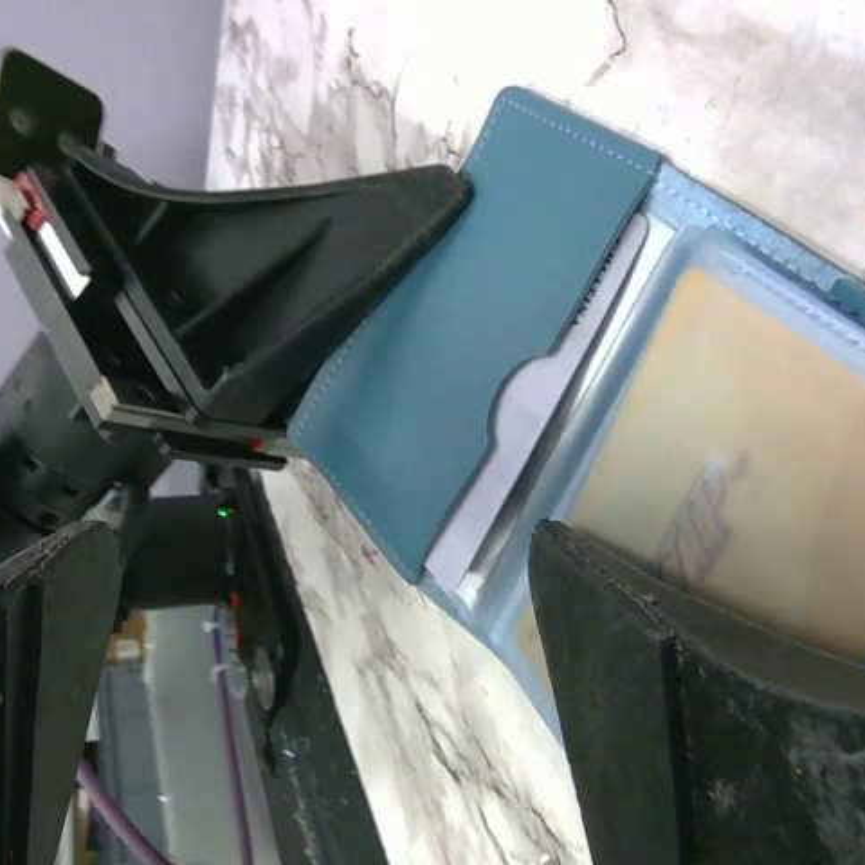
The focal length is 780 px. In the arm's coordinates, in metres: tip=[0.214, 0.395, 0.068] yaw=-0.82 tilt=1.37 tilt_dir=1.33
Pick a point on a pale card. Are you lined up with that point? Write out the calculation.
Pale card: pixel (534, 422)
Going straight down, the gripper lands at: (501, 532)
Error right in the picture ≈ 0.007 m
Error up in the picture ≈ 0.022 m
Picture right, in the arm's axes = (cos(yaw), sin(yaw)) = (cos(-0.82), sin(-0.82)) = (0.682, -0.731)
Picture up, in the arm's axes = (-sin(yaw), cos(yaw)) = (0.731, 0.682)
Move = error right × picture right + error up × picture up = 0.007 × (0.682, -0.731) + 0.022 × (0.731, 0.682) = (0.021, 0.010) m
Goal = tip + move = (0.214, 0.395) + (0.021, 0.010) = (0.235, 0.405) m
Length of the move = √(0.021² + 0.010²) = 0.023 m
Lined up (within 0.02 m)? 0.023 ≥ 0.02, so no
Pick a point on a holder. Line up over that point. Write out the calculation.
Holder: pixel (482, 341)
Going straight down, the gripper lands at: (501, 532)
Error right in the picture ≈ -0.008 m
Error up in the picture ≈ 0.041 m
Picture right, in the arm's axes = (cos(yaw), sin(yaw)) = (cos(-0.82), sin(-0.82)) = (0.682, -0.731)
Picture up, in the arm's axes = (-sin(yaw), cos(yaw)) = (0.731, 0.682)
Move = error right × picture right + error up × picture up = -0.008 × (0.682, -0.731) + 0.041 × (0.731, 0.682) = (0.025, 0.034) m
Goal = tip + move = (0.214, 0.395) + (0.025, 0.034) = (0.239, 0.429) m
Length of the move = √(0.025² + 0.034²) = 0.042 m
Lined up before the move (within 0.02 m)? 0.042 ≥ 0.02, so no
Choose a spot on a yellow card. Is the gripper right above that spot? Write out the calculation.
Yellow card: pixel (777, 478)
Going straight down, the gripper lands at: (501, 532)
Error right in the picture ≈ 0.061 m
Error up in the picture ≈ 0.008 m
Picture right, in the arm's axes = (cos(yaw), sin(yaw)) = (cos(-0.82), sin(-0.82)) = (0.682, -0.731)
Picture up, in the arm's axes = (-sin(yaw), cos(yaw)) = (0.731, 0.682)
Move = error right × picture right + error up × picture up = 0.061 × (0.682, -0.731) + 0.008 × (0.731, 0.682) = (0.047, -0.039) m
Goal = tip + move = (0.214, 0.395) + (0.047, -0.039) = (0.261, 0.356) m
Length of the move = √(0.047² + (-0.039)²) = 0.061 m
Lined up (within 0.02 m)? 0.061 ≥ 0.02, so no
